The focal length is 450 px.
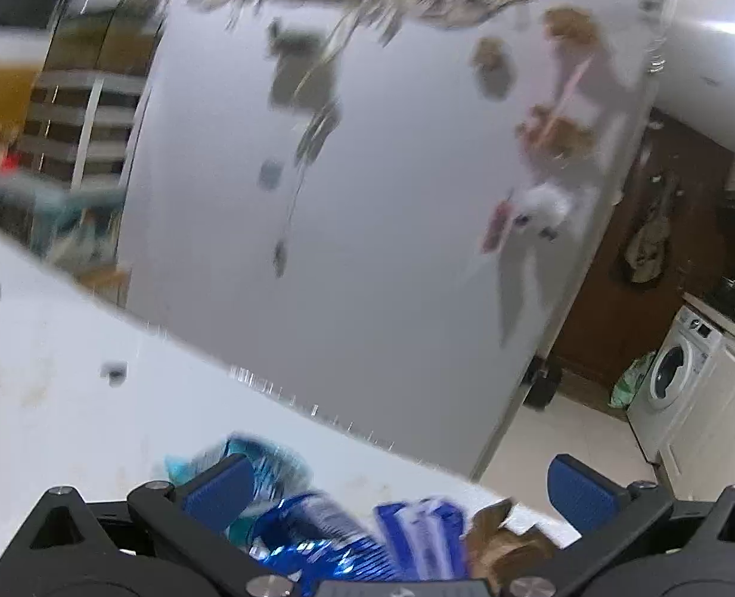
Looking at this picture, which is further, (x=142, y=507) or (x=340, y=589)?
(x=142, y=507)

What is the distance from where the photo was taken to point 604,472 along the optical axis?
1813 mm

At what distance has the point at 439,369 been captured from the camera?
92.7cm

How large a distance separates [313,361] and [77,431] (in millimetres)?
742

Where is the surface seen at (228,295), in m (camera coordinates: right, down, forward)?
(-0.343, -0.014, 1.070)

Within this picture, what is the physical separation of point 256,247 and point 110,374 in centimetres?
66.3

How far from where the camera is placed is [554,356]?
2.844 m

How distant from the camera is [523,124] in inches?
29.99

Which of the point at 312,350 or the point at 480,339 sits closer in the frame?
the point at 480,339

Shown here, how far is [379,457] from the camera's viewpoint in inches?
15.24

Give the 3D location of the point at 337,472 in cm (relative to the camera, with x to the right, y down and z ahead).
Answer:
(-2.7, 14.5, 35.3)

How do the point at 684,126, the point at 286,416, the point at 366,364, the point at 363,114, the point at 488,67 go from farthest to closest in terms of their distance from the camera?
the point at 684,126, the point at 366,364, the point at 363,114, the point at 488,67, the point at 286,416

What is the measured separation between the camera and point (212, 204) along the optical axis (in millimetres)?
1031

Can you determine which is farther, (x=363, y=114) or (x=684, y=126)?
(x=684, y=126)

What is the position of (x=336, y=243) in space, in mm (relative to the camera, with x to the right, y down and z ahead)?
(-66, -117, 944)

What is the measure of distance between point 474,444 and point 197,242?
83.1cm

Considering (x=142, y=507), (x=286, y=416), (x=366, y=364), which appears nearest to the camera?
(x=142, y=507)

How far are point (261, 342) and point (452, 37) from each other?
2.658ft

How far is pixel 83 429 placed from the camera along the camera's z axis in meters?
0.301

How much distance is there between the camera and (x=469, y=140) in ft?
2.640

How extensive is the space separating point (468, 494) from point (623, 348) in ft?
9.345

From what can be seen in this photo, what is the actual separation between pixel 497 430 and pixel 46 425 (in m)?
0.869

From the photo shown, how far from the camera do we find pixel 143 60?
97.1 centimetres
